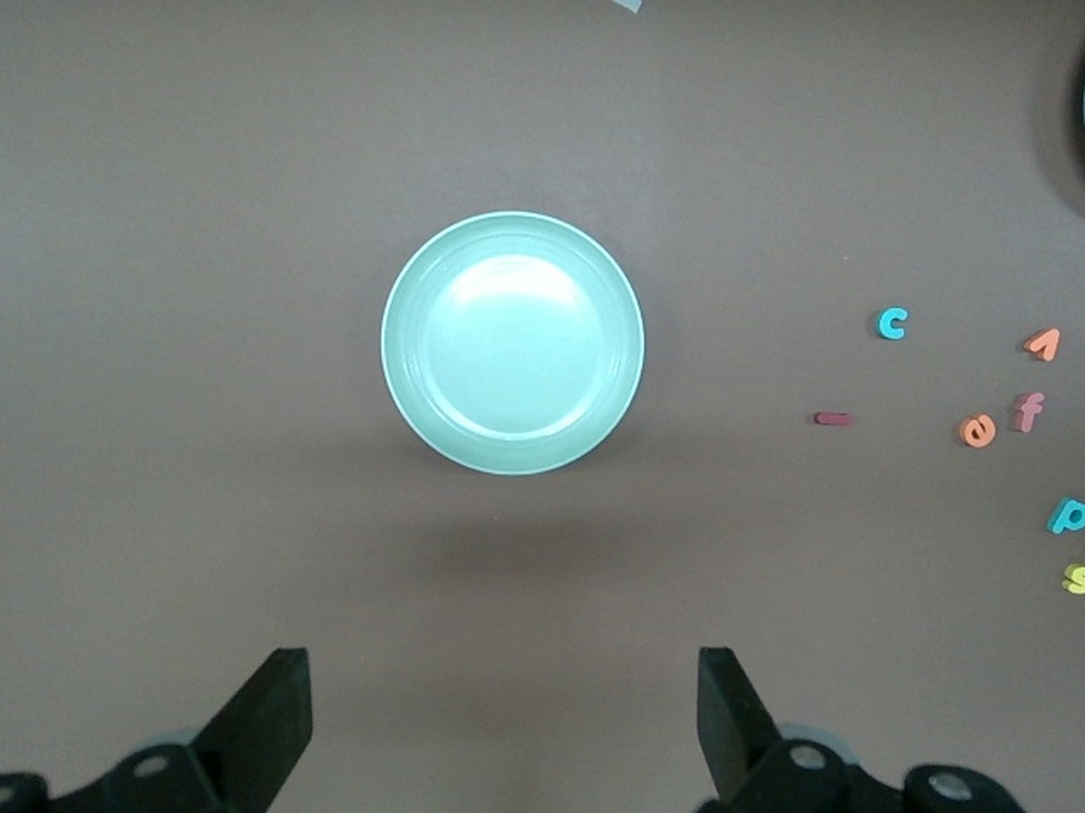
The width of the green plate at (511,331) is 19.7 cm.
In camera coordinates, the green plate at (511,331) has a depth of 51.2 cm.
